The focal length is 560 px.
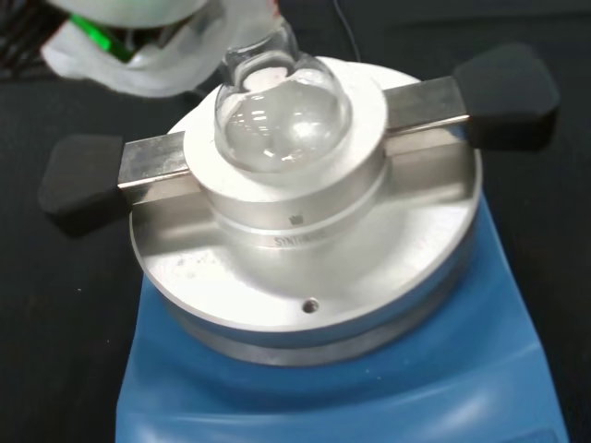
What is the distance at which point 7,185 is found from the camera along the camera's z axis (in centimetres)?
40.0

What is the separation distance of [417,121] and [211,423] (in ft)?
0.451

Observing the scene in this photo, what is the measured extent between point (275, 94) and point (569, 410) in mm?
185

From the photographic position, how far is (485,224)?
240 millimetres

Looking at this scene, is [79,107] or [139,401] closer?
[139,401]

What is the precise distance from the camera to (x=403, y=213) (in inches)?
8.49

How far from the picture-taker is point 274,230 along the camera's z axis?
21.0 centimetres

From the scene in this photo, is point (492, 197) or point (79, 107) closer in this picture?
point (492, 197)

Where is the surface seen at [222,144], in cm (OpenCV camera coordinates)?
(-2.8, -2.9, 20.7)

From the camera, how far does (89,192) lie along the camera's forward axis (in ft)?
0.737

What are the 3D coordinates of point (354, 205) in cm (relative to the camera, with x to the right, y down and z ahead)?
(2.1, -0.6, 20.9)

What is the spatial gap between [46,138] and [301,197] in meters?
0.298

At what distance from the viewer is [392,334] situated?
214 mm

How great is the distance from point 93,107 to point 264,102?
29.0cm

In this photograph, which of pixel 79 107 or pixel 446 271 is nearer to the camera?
pixel 446 271

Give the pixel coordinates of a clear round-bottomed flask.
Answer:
(282, 111)

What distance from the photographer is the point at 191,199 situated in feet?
0.784

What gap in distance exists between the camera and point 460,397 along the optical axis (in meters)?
0.201
